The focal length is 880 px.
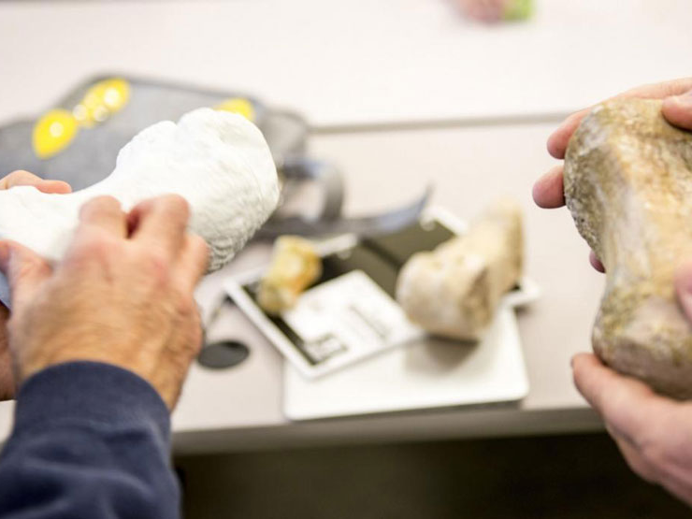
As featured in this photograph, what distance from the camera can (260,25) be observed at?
1.93 m

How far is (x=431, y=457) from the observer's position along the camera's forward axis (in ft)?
5.34

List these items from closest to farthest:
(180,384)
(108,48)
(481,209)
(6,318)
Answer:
1. (180,384)
2. (6,318)
3. (481,209)
4. (108,48)

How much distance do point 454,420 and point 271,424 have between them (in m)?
0.22

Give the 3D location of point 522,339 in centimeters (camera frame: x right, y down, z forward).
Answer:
(23, 11, 115)

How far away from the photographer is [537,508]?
1.57m

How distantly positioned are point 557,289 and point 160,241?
28.7 inches

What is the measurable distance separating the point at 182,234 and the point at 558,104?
3.53 ft

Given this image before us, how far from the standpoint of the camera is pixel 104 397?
1.82 feet

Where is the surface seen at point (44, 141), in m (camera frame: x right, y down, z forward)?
(-0.46, -0.18, 1.37)

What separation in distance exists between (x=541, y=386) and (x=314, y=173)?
55cm

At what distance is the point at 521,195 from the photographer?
1389 millimetres

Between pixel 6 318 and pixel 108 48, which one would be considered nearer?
pixel 6 318

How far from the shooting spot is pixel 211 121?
0.74 meters

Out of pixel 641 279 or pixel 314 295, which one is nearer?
pixel 641 279

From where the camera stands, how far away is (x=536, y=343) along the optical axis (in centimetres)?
114

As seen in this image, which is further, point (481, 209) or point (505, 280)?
point (481, 209)

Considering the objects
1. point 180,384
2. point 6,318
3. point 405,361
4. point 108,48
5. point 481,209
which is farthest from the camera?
point 108,48

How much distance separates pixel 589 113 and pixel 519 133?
0.83m

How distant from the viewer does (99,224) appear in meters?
0.64

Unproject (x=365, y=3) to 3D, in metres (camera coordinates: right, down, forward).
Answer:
(0.04, -0.57, 1.96)

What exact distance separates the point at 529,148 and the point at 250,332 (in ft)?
1.98

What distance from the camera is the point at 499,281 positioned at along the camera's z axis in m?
1.15
